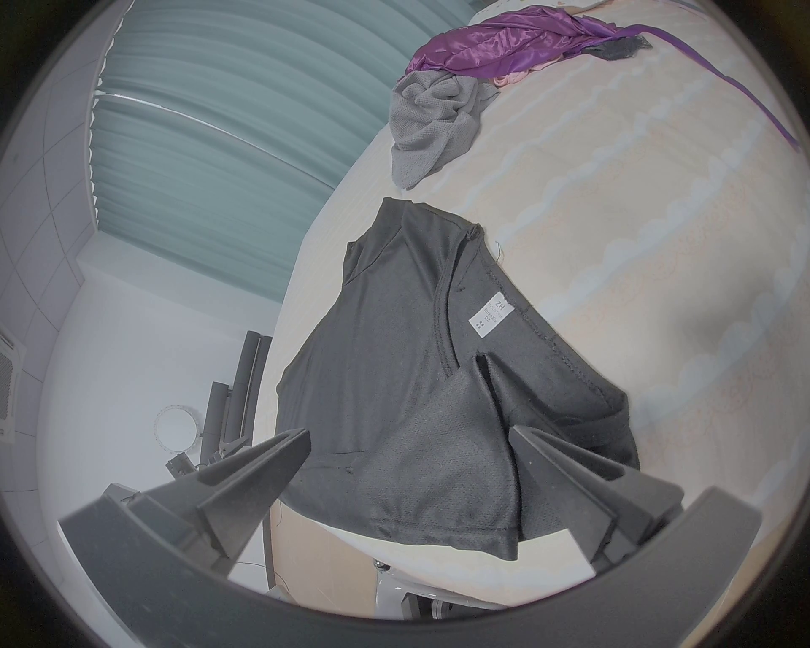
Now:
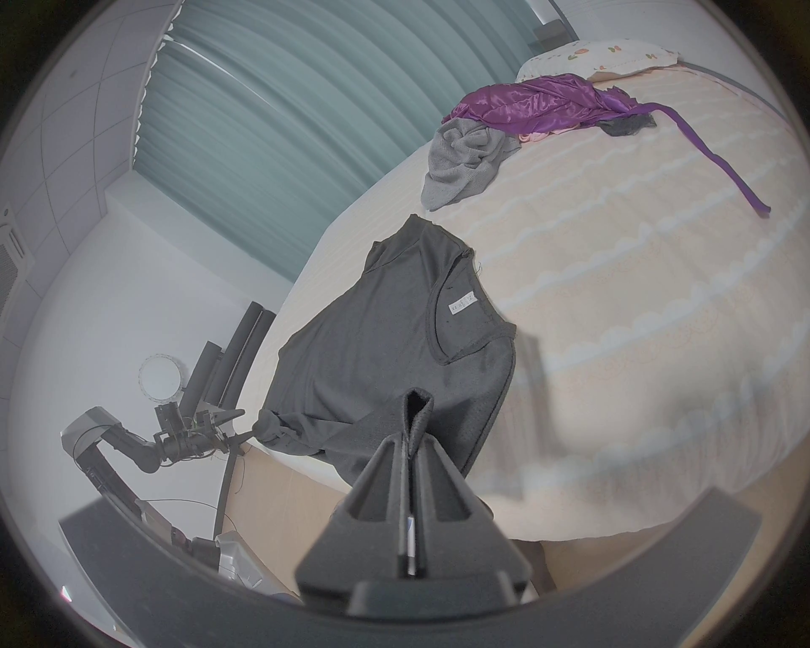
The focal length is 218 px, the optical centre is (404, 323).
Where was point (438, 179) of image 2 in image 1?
[408, 148]
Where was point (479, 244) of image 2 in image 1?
[488, 215]
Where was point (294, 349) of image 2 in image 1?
[290, 384]
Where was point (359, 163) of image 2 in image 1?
[321, 164]
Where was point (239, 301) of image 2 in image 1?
[235, 334]
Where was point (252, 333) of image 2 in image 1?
[255, 363]
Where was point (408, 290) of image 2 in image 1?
[401, 299]
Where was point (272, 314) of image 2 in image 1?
[269, 339]
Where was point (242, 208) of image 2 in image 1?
[215, 240]
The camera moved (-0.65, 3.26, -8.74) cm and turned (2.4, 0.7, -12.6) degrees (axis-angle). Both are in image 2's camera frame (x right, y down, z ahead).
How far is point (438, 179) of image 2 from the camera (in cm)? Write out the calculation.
Same point in image 1: (408, 148)
Lens distortion: too large to triangulate
Depth by eye ≈ 37.6 cm
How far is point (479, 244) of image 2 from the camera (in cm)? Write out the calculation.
Same point in image 1: (488, 215)
Lens distortion: too large to triangulate
Depth by eye ≈ 27.1 cm
